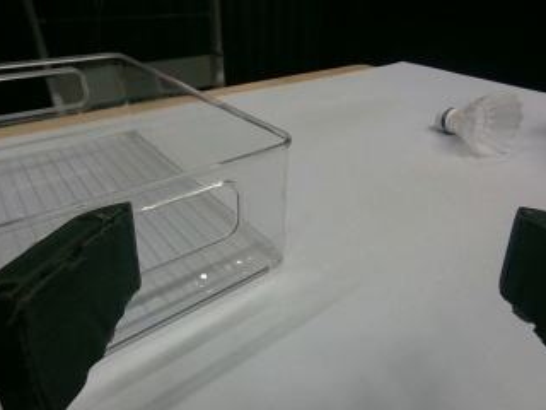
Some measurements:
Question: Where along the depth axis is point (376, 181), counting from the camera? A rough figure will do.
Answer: 31 cm

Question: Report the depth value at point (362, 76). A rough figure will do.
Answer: 57 cm

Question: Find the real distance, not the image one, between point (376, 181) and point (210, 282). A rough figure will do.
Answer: 17 cm

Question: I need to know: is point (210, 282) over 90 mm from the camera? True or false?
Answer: true

